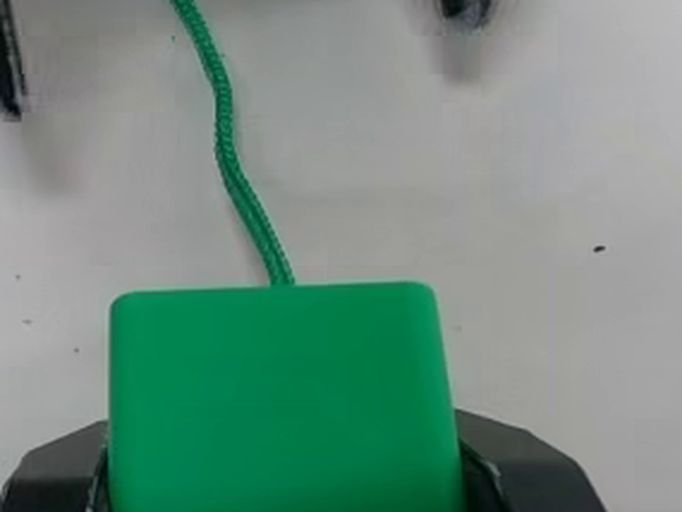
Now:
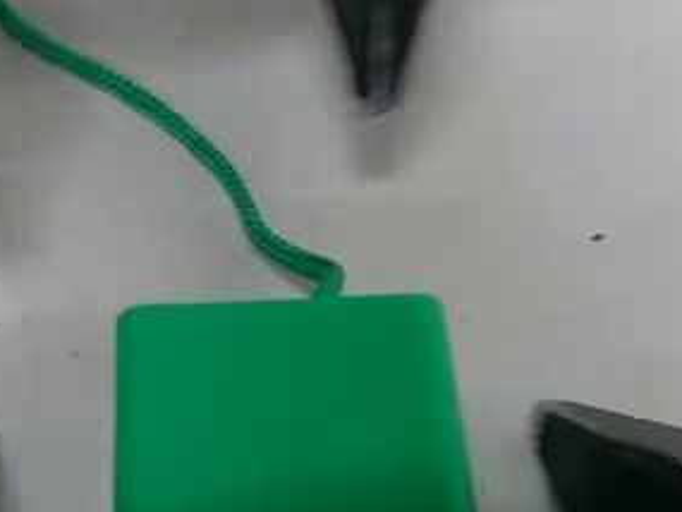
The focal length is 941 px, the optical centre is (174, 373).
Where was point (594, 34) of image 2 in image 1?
[602, 47]
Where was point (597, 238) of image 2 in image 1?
[598, 249]
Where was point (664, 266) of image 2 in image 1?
[665, 278]
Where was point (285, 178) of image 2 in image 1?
[289, 182]
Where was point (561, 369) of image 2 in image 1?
[559, 377]
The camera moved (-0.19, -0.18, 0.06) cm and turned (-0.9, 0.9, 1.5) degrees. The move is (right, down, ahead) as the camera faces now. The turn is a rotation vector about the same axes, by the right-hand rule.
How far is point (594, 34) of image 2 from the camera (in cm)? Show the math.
Match in image 1: (602, 47)
Lens distortion: small
Corrected for the turn = (602, 47) rotated by (0.9, -0.9, -1.5) degrees = (578, 22)
Parallax in x = 578 - 594 = -16 px
Pixels from centre = 578 - 174 = 404 px
Depth = (focal length * move right - pixels from centre * move ahead) / parallax = (941 * (-0.19) - 404 * 0.06) / (-16) = (-178.79 - 24.24) / (-16) = -203.03 / (-16) = 12.7 cm
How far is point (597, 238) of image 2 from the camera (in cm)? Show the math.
Match in image 1: (598, 249)
Lens distortion: small
Corrected for the turn = (598, 249) rotated by (0.9, -0.9, -1.5) degrees = (578, 224)
Parallax in x = 578 - 597 = -19 px
Pixels from centre = 578 - 174 = 404 px
Depth = (focal length * move right - pixels from centre * move ahead) / parallax = (941 * (-0.19) - 404 * 0.06) / (-19) = (-178.79 - 24.24) / (-19) = -203.03 / (-19) = 10.7 cm
